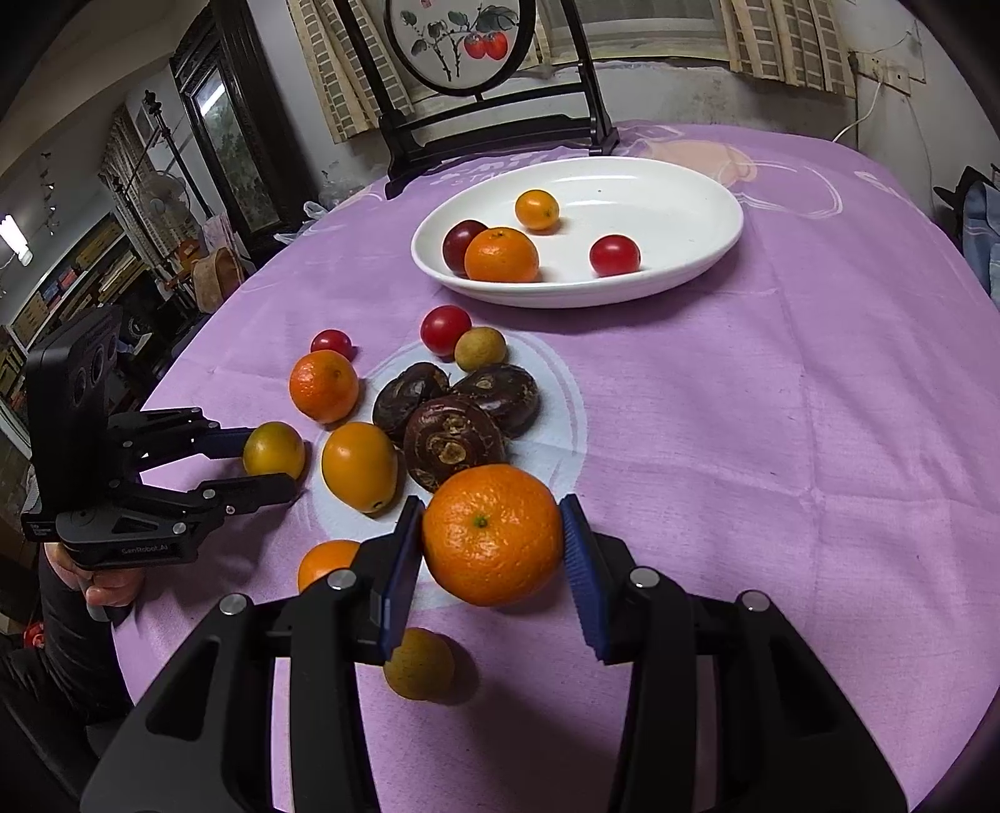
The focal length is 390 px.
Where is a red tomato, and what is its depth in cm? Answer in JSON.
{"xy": [445, 323], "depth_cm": 21.5}
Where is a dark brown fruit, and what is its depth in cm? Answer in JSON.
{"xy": [449, 436], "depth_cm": 14.9}
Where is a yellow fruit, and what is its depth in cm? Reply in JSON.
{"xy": [359, 464], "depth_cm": 15.5}
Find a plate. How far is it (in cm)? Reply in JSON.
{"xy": [682, 218], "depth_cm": 25.5}
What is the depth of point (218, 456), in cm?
19.2
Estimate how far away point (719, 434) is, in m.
0.143
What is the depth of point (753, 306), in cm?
18.0
